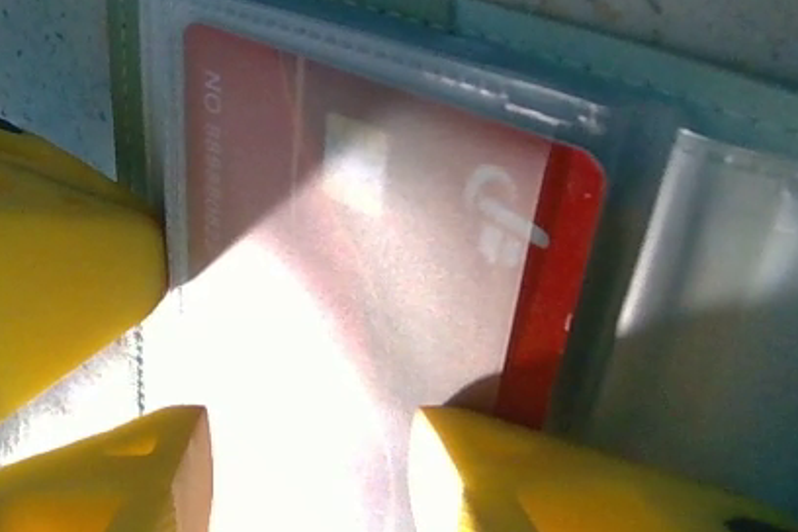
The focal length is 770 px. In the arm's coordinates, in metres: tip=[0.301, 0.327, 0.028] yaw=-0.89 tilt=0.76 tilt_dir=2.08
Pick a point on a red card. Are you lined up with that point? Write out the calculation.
Red card: at (360, 249)
Going straight down, the gripper lands at: (368, 403)
Offset right in the image ≈ 0.000 m
Offset up in the image ≈ 0.022 m
Image right, in the arm's axes = (cos(yaw), sin(yaw)) = (cos(-0.89), sin(-0.89)) = (0.629, -0.777)
Image up, in the arm's axes = (-sin(yaw), cos(yaw)) = (0.777, 0.629)
Move = offset right · image right + offset up · image up = 0.000 · (0.629, -0.777) + 0.022 · (0.777, 0.629) = (0.017, 0.014) m
New position = tip + move = (0.301, 0.327) + (0.017, 0.014) = (0.318, 0.341) m
Distance to move = √(0.017² + 0.014²) = 0.022 m
Lined up (within 0.02 m)? 0.022 ≥ 0.02, so no
